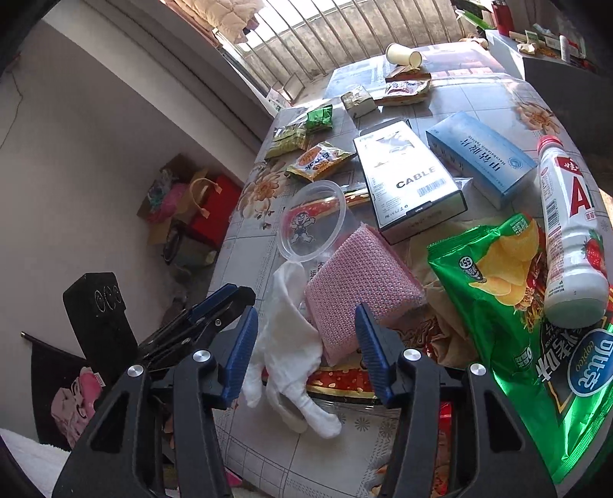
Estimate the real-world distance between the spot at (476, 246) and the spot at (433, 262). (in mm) 44 mm.
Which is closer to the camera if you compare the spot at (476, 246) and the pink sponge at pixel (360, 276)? The spot at (476, 246).
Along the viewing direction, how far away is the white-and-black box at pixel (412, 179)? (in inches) 7.6 in.
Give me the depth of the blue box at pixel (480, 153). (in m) 0.181 m.
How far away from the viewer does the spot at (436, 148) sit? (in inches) 9.3 in.
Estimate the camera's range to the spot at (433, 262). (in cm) 14.6 cm.
